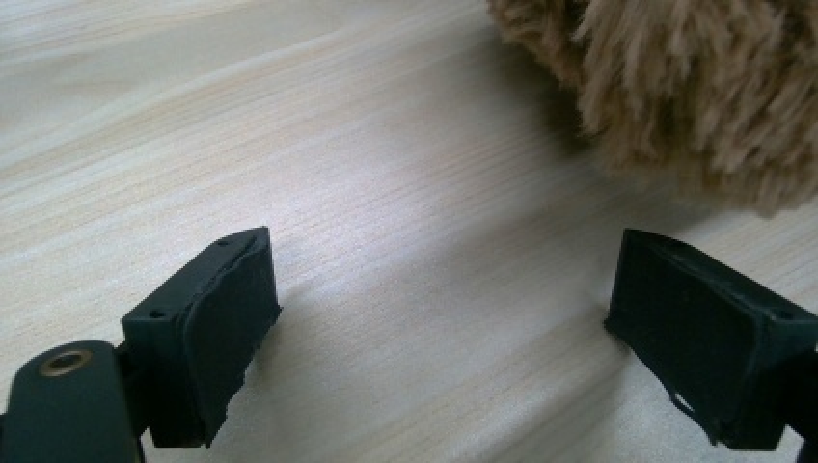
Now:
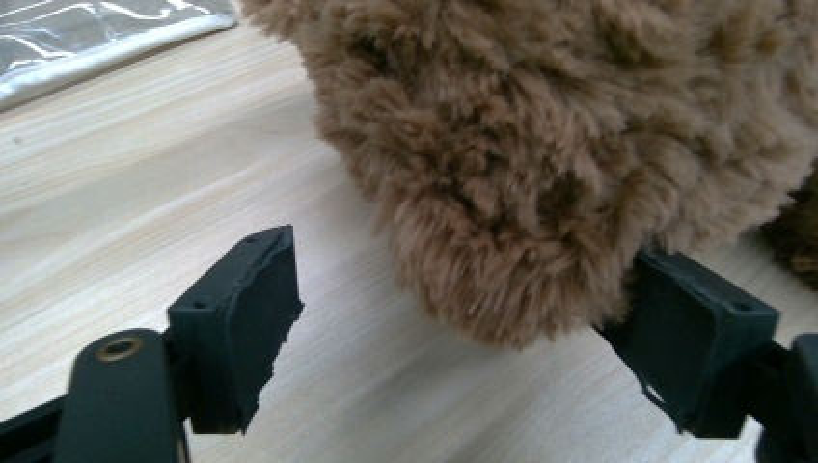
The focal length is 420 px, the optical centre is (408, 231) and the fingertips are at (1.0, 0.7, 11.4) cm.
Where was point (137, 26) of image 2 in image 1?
out of view
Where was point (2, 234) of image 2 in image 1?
[58, 78]
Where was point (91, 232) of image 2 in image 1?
[155, 84]
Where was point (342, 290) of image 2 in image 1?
[429, 179]
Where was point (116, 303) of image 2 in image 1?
[181, 161]
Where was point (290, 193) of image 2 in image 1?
[387, 62]
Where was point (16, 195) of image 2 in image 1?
[71, 39]
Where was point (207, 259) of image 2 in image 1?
[285, 126]
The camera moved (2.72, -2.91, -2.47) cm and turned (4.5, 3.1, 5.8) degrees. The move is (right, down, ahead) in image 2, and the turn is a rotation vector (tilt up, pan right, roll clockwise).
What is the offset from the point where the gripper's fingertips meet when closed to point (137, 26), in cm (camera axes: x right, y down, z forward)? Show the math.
Same point in image 1: out of view, so can't triangulate
Depth ≈ 23.2 cm
Right of the camera ≈ -15.1 cm
Down from the camera ≈ -11.5 cm
Offset = (right, down, depth) - fingertips = (-15.1, -11.5, 23.2) - (1.0, 0.7, 11.4) = (-16.1, -12.2, 11.8) cm
Between the fingers? no
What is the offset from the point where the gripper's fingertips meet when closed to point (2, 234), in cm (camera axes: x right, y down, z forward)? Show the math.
Same point in image 1: (58, 78)
Lens distortion: small
Without the rotation = (58, 78) rotated by (-4.5, -3.1, -5.8) degrees = (14, 146)
Disparity in y = 146 - 234 = -88 px
Pixels from centre = 146 - 231 = -85 px
Depth = (focal length × move down - pixels from centre × move ahead) / disparity = (420 × (-2.91) - (-85) × (-2.47)) / (-88) = (-1222.2 - 209.95) / (-88) = -1432.15 / (-88) = 16.3 cm
Right of the camera = (x - centre x) × depth / focal length = (2 - 408) × 16.3 / 420 = -15.8 cm
Down from the camera = (y - centre y) × depth / focal length = (234 - 231) × 16.3 / 420 = 0.1 cm
Offset = (right, down, depth) - fingertips = (-15.8, 0.1, 16.3) - (1.0, 0.7, 11.4) = (-16.8, -0.6, 4.9) cm
Between the fingers? no
